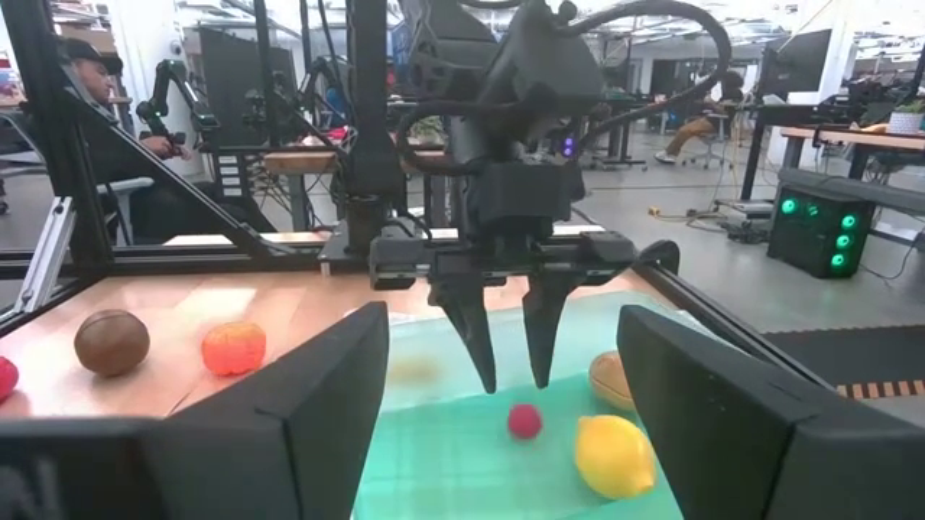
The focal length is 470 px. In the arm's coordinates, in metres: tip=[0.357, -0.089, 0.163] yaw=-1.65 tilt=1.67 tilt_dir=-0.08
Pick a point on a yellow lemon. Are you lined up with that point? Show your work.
Yellow lemon: at (614, 455)
Spot straight below the gripper: below the picture
Offset right in the picture: about 0.076 m
Offset up in the picture: about 0.121 m
Picture right, in the arm's axes = (cos(yaw), sin(yaw)) = (cos(-1.65), sin(-1.65)) = (-0.079, -0.997)
Picture up, in the arm's axes = (-sin(yaw), cos(yaw)) = (0.997, -0.079)
Move = offset right * picture right + offset up * picture up = 0.076 * (-0.079, -0.997) + 0.121 * (0.997, -0.079) = (0.115, -0.085) m
Target = tip + move = (0.357, -0.089) + (0.115, -0.085) = (0.472, -0.174) m
Distance to move = sqrt(0.115^2 + (-0.085)^2) = 0.143 m
Lined up (within 0.02 m)? 0.143 >= 0.02, so no
